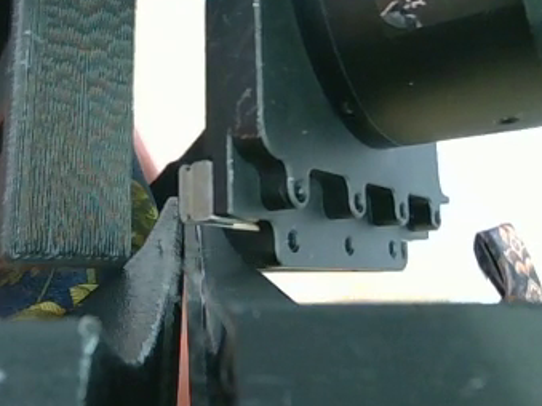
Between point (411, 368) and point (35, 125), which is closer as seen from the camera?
point (411, 368)

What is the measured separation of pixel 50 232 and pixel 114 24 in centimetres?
3.6

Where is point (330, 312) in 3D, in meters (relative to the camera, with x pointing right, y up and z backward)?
(0.003, -0.006, -0.038)

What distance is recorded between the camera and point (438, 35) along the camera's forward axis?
91mm

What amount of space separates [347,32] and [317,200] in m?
0.030

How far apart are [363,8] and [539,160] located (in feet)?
1.774

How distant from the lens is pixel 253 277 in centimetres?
10.4

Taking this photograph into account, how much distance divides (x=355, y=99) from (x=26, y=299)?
9.3cm

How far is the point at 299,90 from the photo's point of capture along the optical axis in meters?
0.098

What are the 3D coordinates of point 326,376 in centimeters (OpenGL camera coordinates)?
(0.3, -0.9, -3.4)

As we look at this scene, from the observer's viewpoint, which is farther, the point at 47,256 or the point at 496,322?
the point at 47,256

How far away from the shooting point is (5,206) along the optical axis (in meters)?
0.084

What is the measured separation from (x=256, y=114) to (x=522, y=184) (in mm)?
551

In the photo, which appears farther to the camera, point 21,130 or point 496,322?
point 21,130

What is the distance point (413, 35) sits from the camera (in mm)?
92

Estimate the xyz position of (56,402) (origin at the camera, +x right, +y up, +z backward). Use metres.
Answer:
(-0.011, -0.011, -0.033)

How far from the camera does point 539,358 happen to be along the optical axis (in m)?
0.036

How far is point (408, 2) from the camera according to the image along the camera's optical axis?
0.090m

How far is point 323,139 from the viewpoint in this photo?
0.343 ft

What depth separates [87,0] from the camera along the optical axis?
0.096 metres
